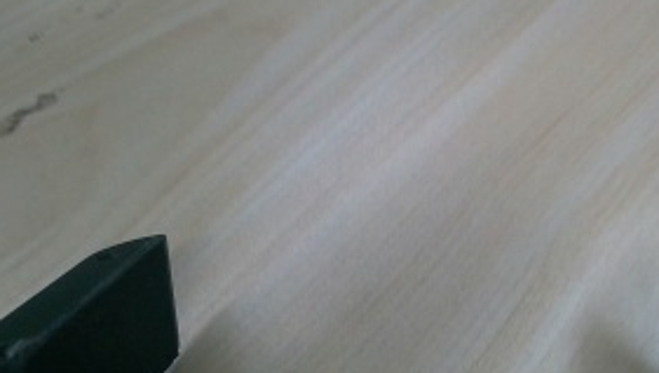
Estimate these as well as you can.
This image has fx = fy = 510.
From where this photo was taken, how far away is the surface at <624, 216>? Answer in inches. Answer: 4.3
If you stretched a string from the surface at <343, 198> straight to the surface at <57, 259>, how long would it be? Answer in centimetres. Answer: 6.3
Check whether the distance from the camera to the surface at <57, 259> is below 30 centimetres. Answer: yes
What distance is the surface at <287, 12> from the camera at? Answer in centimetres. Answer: 15.0
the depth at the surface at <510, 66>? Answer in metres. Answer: 0.135
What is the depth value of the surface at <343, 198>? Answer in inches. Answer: 4.6
